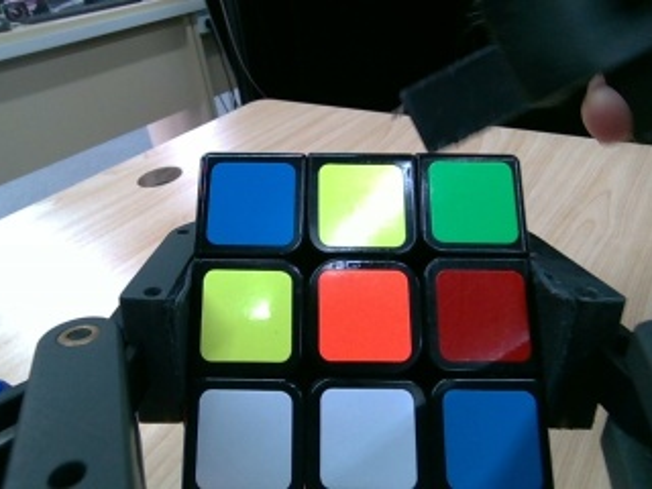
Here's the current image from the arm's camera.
Prompt: What's the depth of the cube at (359, 314) in this frame? Roughly is fine.
Response: 8 centimetres

Prompt: What's the camera's distance to the spot at (251, 335)? Roughly is fine.
Response: 8 centimetres

Prompt: Quick sanity check: the spot at (638, 27) more than 6 centimetres out from the camera? (yes/no)
Response: yes

Prompt: The spot at (3, 35) — depth? Roughly is fine.
Response: 125 centimetres

Prompt: Camera distance of the spot at (164, 98)? Roughly is fine.
Response: 173 centimetres

Prompt: The spot at (616, 369) — depth? Roughly is fine.
Response: 7 centimetres

